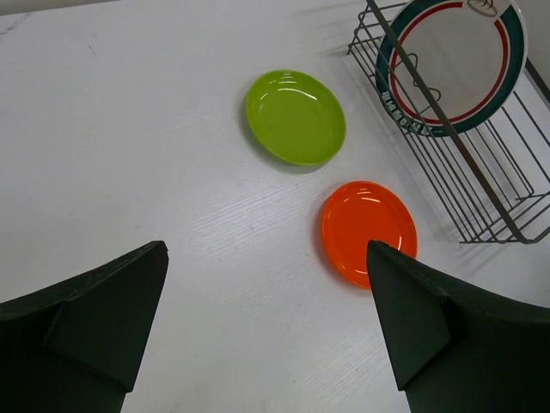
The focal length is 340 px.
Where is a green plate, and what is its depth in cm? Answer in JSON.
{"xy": [295, 115], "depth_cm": 48.0}
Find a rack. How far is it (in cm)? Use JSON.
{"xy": [510, 152], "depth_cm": 61.9}
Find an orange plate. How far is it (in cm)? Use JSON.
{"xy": [363, 212], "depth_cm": 47.0}
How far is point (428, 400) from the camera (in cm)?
9.1
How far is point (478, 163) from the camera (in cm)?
58.3
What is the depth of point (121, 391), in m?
0.108
